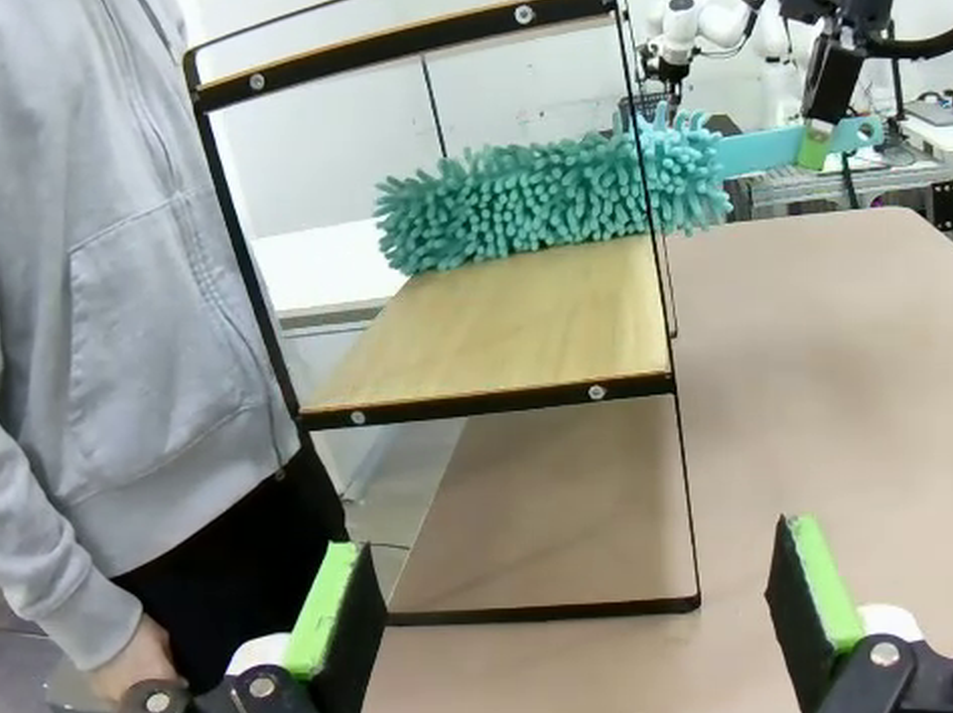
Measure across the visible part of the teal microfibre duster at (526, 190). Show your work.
True size ~ 27.7 cm
Edges: (378, 213), (721, 162)
Apparent size = sqrt((721 - 378)**2 + (213 - 162)**2) = 347 px
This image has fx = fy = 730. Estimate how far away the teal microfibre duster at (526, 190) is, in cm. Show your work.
Depth = focal length * true size / apparent size = 730 * 27.7 / 347 = 58.3 cm
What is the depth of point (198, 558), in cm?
58.6
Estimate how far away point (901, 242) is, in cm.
88.4
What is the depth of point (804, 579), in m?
0.116
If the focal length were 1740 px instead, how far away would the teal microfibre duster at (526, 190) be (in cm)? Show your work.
Depth = focal length * true size / apparent size = 1740 * 27.7 / 347 = 138.9 cm
